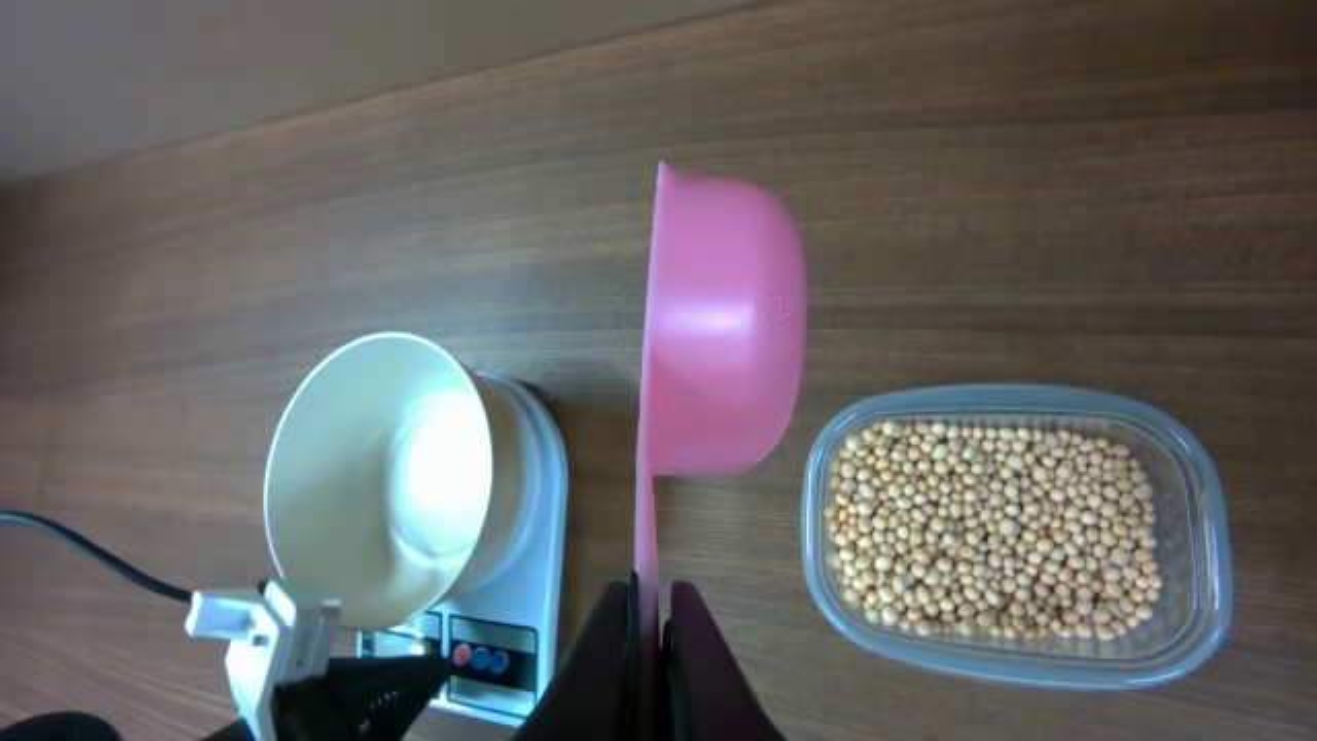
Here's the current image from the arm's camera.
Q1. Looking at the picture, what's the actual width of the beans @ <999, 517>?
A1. about 9.2 cm

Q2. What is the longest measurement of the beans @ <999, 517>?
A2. about 14.2 cm

